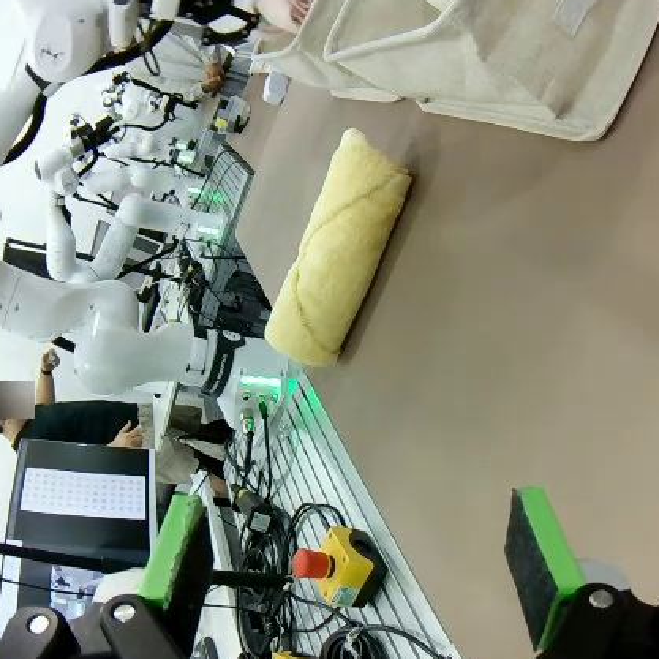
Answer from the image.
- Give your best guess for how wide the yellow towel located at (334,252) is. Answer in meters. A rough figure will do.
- Around 0.08 meters, I'd say.
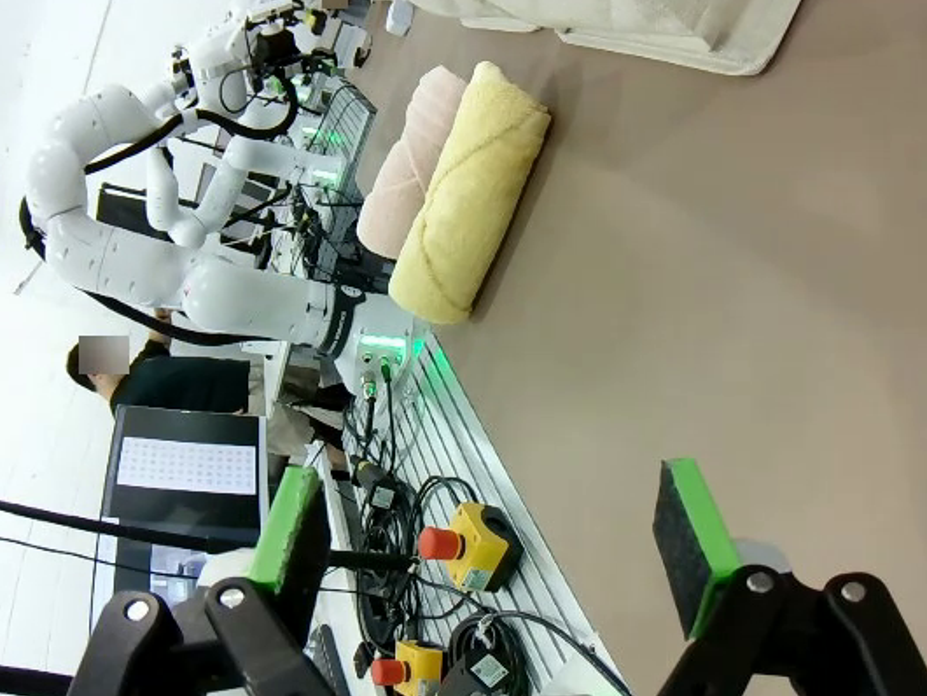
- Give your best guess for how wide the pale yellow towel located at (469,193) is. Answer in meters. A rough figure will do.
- Around 0.08 meters, I'd say.
